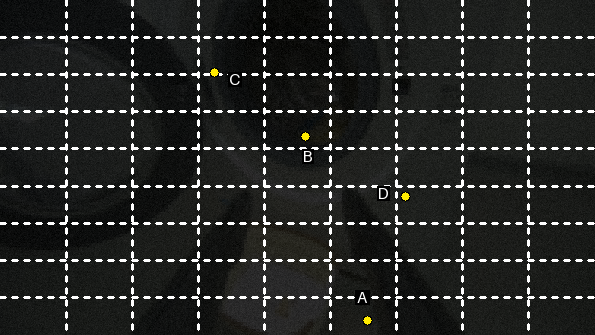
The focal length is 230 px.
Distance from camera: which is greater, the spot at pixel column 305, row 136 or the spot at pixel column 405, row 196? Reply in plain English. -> The spot at pixel column 305, row 136 is more distant.
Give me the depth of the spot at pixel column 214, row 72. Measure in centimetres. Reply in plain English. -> About 45.4 cm from the camera.
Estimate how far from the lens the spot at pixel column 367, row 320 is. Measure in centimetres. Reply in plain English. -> Its depth is about 48.2 cm.
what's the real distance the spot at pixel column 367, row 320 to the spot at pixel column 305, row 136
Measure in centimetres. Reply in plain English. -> It's about 45.8 cm.
